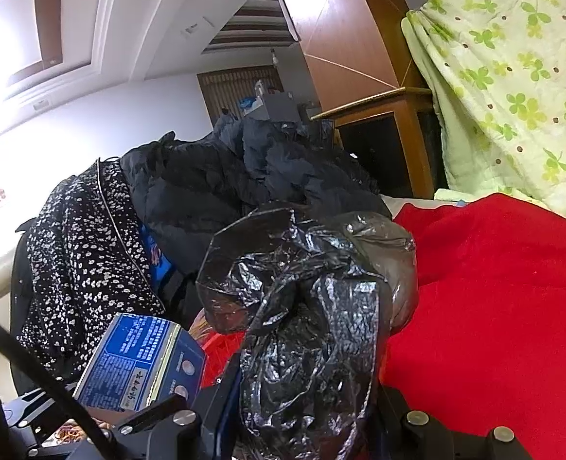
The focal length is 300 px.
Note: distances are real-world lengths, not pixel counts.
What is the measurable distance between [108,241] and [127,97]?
434.0cm

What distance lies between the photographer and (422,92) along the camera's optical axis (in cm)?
91.1

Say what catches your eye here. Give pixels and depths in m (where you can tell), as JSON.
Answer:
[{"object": "green-patterned quilt", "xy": [558, 84]}, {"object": "crumpled black bag", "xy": [310, 327], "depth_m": 0.081}]

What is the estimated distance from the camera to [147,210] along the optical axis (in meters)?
0.583

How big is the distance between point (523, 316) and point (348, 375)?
451mm

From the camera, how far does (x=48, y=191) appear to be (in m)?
3.095

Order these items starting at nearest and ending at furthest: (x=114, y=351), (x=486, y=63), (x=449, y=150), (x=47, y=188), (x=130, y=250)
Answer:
(x=114, y=351) → (x=130, y=250) → (x=486, y=63) → (x=449, y=150) → (x=47, y=188)

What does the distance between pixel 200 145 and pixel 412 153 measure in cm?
69.6

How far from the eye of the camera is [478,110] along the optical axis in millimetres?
740

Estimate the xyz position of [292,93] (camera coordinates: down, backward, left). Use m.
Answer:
(-2.599, -5.235, -0.152)

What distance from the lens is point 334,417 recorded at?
2.67 inches

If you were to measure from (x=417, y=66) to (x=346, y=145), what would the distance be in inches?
17.55

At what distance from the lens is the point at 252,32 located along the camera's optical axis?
3.822 meters

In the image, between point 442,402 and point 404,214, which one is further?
point 404,214

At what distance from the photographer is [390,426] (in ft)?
0.212

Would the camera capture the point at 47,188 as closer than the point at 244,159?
No

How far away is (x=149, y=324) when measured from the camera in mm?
209

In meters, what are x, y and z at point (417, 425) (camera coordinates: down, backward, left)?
(0.051, -0.061, -0.037)
